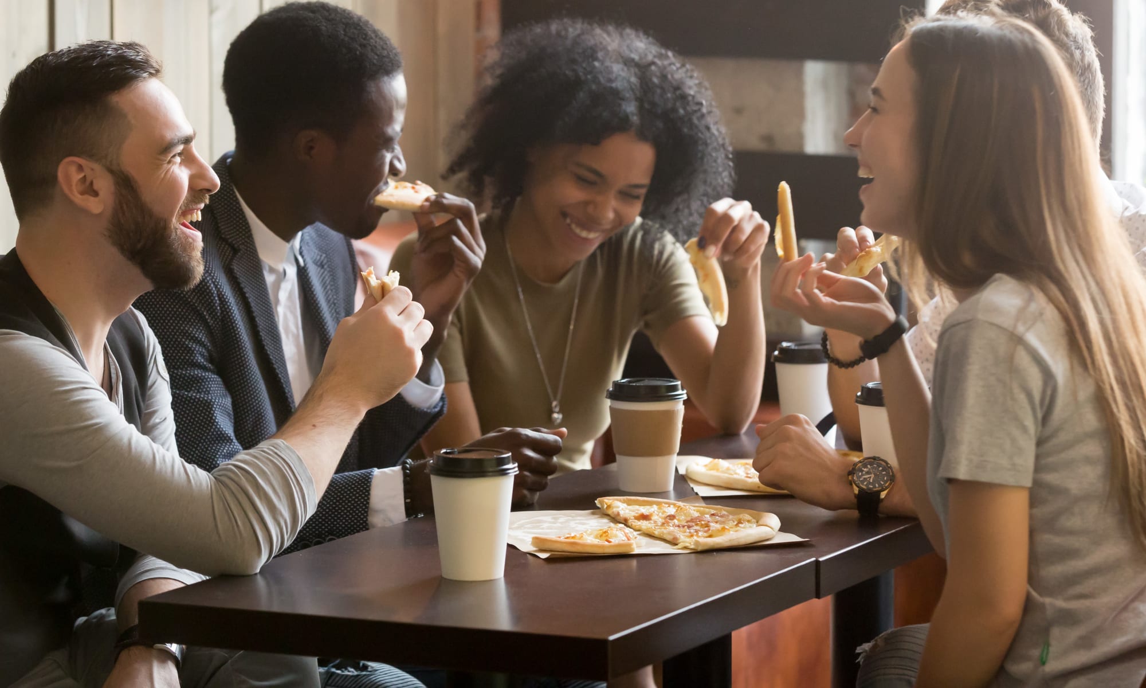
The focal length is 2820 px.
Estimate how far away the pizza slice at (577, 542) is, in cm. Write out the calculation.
Edges: (531, 538), (636, 538)
Physical size ≈ 9.7 cm
Size in the image = 636 - 531 = 105 px
Depth = focal length * physical size / size in the image = 2820 * 9.7 / 105 = 260.5 cm
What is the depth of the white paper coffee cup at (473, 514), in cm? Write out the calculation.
Edges: (473, 448), (473, 581)
Physical size ≈ 12.0 cm
Size in the image = 581 - 448 = 133 px
Depth = focal length * physical size / size in the image = 2820 * 12.0 / 133 = 254.4 cm
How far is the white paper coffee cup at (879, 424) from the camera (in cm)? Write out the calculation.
Edges: (875, 381), (892, 466)
Physical size ≈ 8.9 cm
Size in the image = sqrt((892 - 875)^2 + (466 - 381)^2) = 87 px
Depth = focal length * physical size / size in the image = 2820 * 8.9 / 87 = 288.5 cm
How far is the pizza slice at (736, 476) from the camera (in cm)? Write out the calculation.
Edges: (687, 476), (785, 490)
Physical size ≈ 10.2 cm
Size in the image = sqrt((785 - 687)^2 + (490 - 476)^2) = 99 px
Depth = focal length * physical size / size in the image = 2820 * 10.2 / 99 = 290.5 cm
